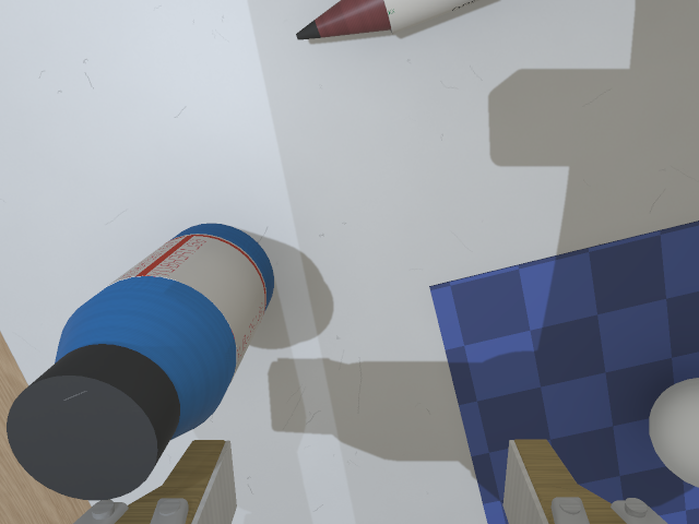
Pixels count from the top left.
**Question:** Compute the x-y correction (end-effector frame, no approach) needed to point the gripper at the bottle at (142, 364). Answer in mm. Tell me briefly.
**Answer:** Just 48 millimetres to the left and 49 millimetres up.

**Question:** Would the hand remain short of pixel (89, 191) following a 100 millimetres forward move along its axis? Reply YES or NO.
**Answer:** NO

**Question:** gripper to pixel (461, 520) move?? left right up down fwd back
Answer in mm. Answer in a sentence.
**Answer:** Move the gripper 40 millimetres to the right, 76 millimetres down and 61 millimetres forward.

**Question:** What lateral and vertical jog brings the TCP onto the line toward pixel (89, 191) (mm)? Reply in plain English.
**Answer:** 100 millimetres to the left and 71 millimetres up to line up with pixel (89, 191).

**Question:** Sideways, where's pixel (25, 0) compared to the fingertips (mm)? Tell me briefly.
**Answer:** 109 millimetres to the left to line up with pixel (25, 0).

